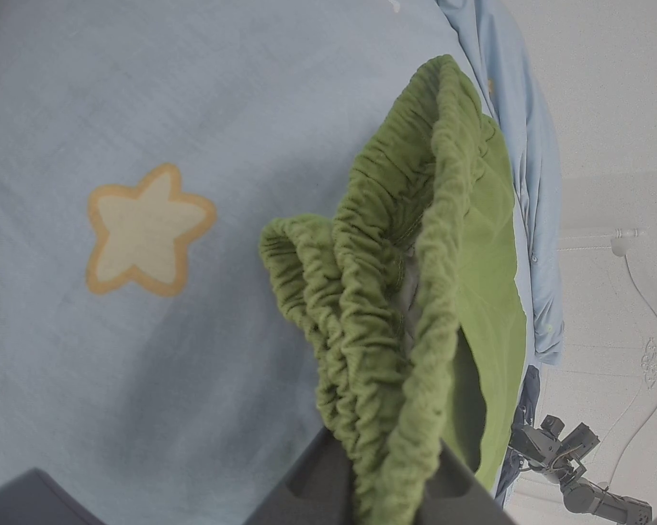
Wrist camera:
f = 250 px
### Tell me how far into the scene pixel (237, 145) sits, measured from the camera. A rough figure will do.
About 73 mm

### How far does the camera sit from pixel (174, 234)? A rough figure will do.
About 62 mm

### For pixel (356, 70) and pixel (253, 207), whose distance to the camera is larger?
Pixel (356, 70)

